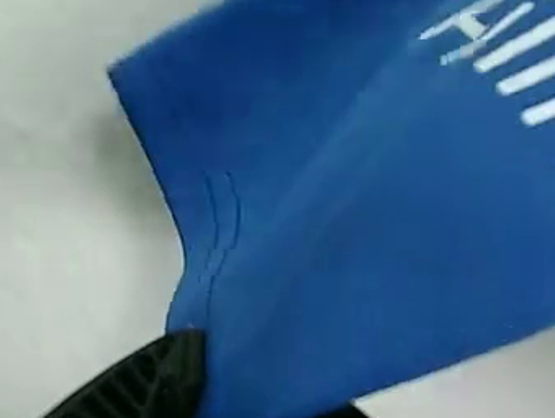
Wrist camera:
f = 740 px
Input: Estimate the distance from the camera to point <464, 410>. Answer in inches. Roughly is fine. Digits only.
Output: 10
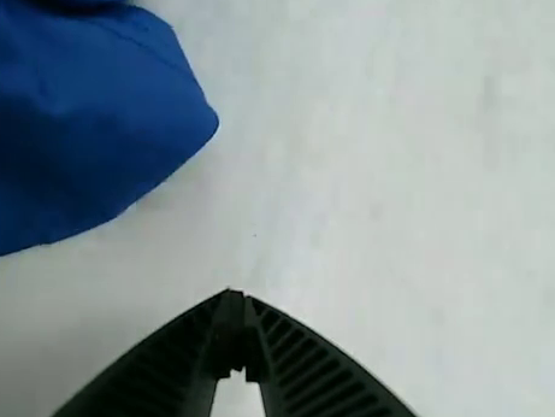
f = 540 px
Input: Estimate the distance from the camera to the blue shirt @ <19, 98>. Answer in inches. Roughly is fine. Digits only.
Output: 5
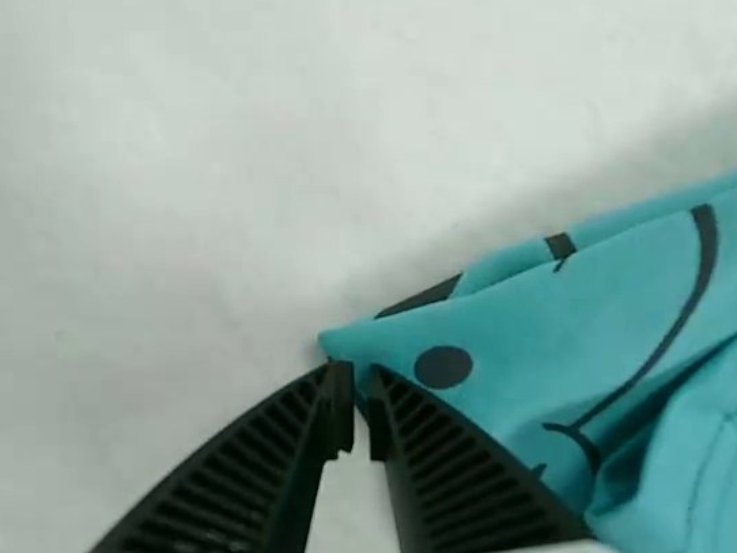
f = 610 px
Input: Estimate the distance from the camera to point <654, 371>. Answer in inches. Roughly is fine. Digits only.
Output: 5
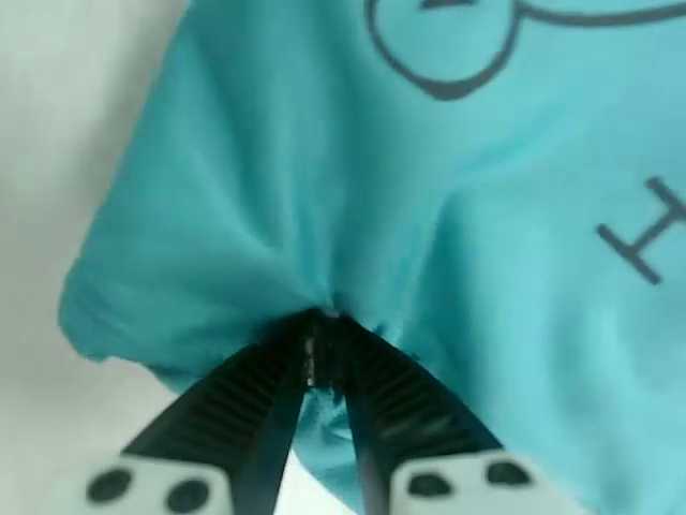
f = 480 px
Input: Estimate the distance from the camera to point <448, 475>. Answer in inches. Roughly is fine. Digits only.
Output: 3
